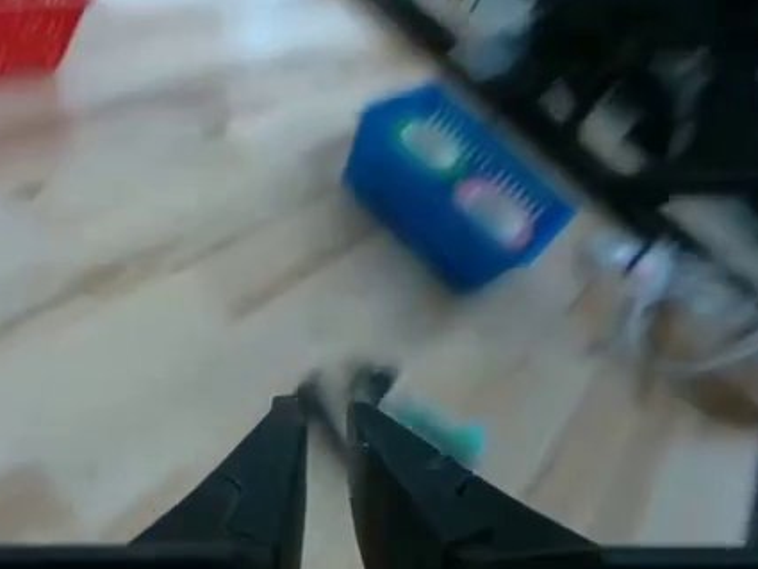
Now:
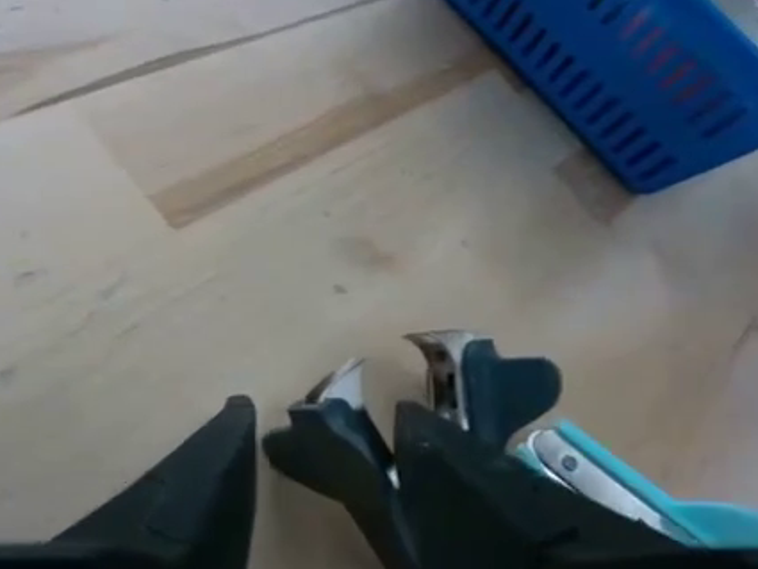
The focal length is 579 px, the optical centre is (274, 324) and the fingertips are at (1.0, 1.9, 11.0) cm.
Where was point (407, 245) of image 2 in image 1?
[345, 323]
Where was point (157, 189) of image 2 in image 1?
[230, 301]
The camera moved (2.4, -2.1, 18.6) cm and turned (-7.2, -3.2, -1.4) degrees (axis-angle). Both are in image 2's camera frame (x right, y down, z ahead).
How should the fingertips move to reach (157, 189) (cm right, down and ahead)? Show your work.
Same point in image 1: (230, 301)
Lens distortion: small
With the camera's turn undone = (230, 301) rotated by (7.2, 3.2, 1.4) degrees = (264, 227)
Parallax in x = 264 - 157 = 107 px
Pixels from centre = 264 - 274 = -10 px
Depth = (focal length * move right - pixels from centre * move ahead) / parallax = (579 * 2.4 - (-10) * 18.6) / 107 = (1389.6 - (-186)) / 107 = 1575.6 / 107 = 14.7 cm
Right of the camera = (x - centre x) * depth / focal length = (157 - 274) * 14.7 / 579 = -3.0 cm
Down from the camera = (y - centre y) * depth / focal length = (189 - 324) * 14.7 / 579 = -3.4 cm
From the fingertips = (right, down, depth) - fingertips = (-3.0, -3.4, 14.7) - (1.0, 1.9, 11.0) = (-4.0, -5.3, 3.7) cm
Is that point where the fingertips would close? no
